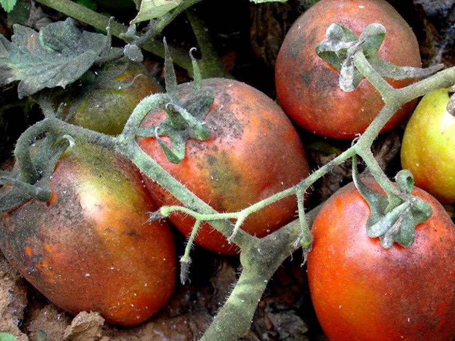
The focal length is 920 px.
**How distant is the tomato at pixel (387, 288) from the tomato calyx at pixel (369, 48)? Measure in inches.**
3.2in

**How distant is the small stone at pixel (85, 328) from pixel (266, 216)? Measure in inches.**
3.1in

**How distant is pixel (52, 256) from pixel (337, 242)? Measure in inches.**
4.1in

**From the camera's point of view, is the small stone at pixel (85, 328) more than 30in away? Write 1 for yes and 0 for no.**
0

